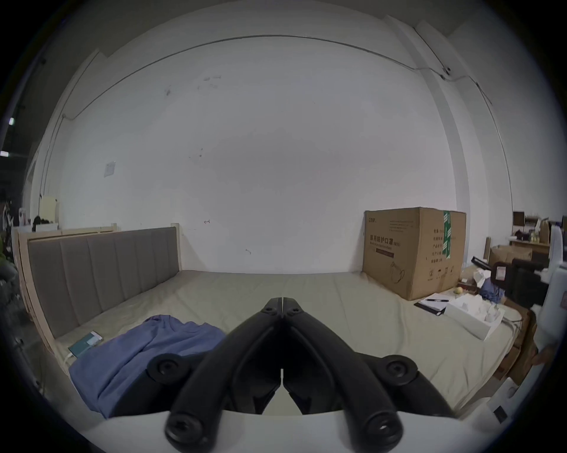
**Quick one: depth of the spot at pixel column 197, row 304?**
It's about 0.681 m away.

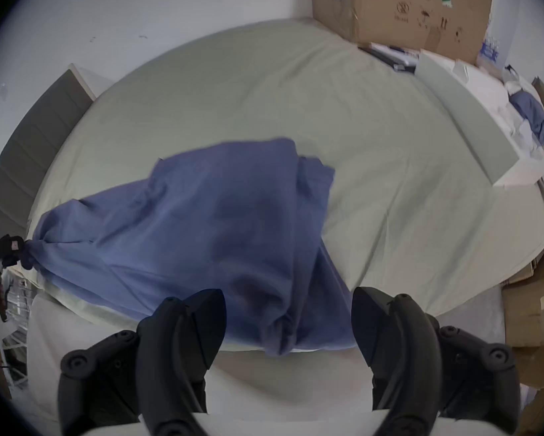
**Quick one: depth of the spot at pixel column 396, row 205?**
It's about 0.150 m away.

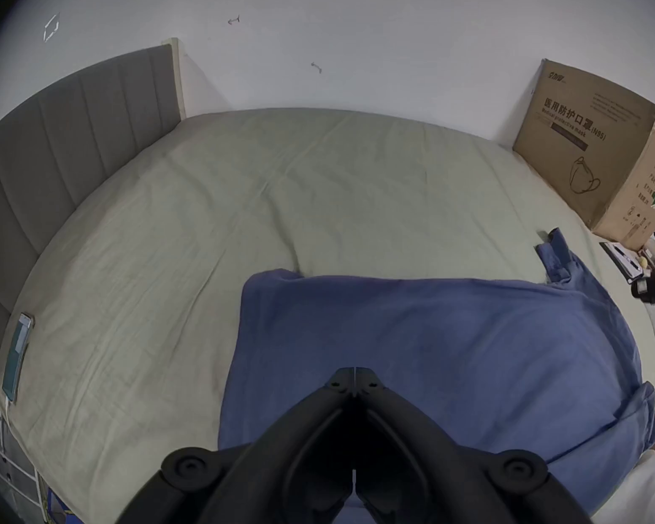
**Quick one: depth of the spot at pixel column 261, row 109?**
It's about 0.793 m away.

